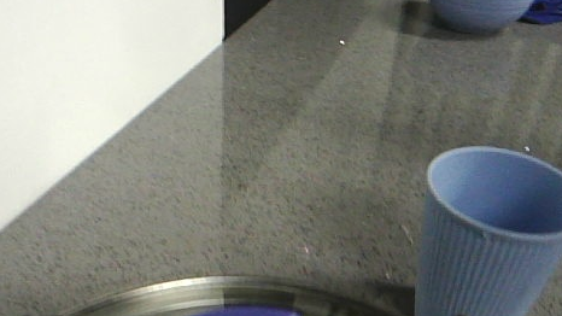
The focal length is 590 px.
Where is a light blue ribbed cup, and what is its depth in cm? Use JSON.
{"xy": [504, 216], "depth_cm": 36.0}
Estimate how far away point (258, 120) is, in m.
0.57
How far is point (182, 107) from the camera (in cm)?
58.1
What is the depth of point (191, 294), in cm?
18.8
